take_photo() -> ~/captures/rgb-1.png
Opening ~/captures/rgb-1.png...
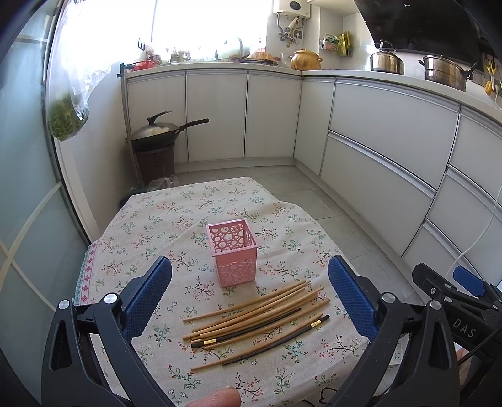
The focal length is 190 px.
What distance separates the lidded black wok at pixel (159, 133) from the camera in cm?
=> 85.5 cm.
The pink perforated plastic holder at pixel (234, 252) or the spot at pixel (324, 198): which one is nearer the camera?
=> The pink perforated plastic holder at pixel (234, 252).
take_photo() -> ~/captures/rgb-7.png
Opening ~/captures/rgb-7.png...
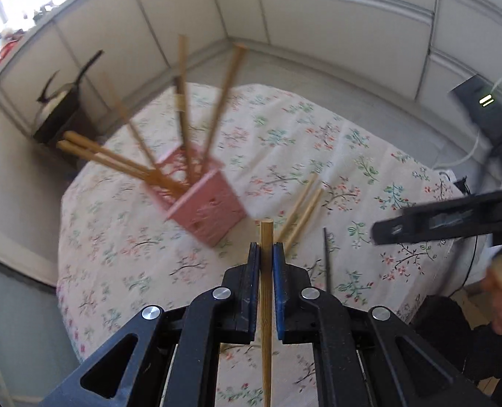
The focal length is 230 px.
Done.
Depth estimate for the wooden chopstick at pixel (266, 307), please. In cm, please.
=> 13.0 cm.
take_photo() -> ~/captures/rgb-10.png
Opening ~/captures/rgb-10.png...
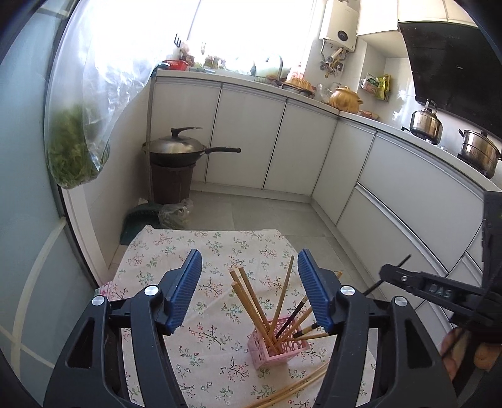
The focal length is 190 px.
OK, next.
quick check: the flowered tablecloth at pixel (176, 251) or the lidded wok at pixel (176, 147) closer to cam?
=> The flowered tablecloth.
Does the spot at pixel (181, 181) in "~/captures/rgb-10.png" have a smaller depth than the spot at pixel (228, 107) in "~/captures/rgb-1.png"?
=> Yes.
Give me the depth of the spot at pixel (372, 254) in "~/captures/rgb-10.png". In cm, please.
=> 82.0 cm.
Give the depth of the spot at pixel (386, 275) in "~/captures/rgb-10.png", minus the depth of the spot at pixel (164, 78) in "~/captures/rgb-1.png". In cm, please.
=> -77.3 cm.
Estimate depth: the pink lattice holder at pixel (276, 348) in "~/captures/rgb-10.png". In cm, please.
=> 27.6 cm.
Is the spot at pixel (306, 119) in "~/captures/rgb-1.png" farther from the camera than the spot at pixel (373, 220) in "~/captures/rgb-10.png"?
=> Yes.
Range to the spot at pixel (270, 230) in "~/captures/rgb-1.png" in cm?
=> 48.3 cm.
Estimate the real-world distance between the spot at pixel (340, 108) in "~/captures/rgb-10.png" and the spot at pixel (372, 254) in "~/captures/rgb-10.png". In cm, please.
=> 93.0 cm.
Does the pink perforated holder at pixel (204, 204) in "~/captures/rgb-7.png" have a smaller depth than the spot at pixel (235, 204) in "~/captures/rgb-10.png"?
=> Yes.
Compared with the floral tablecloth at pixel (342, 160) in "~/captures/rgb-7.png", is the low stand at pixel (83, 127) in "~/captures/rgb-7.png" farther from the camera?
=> Yes.
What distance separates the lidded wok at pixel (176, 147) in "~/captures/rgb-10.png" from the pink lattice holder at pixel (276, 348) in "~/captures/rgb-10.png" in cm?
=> 85.3 cm.
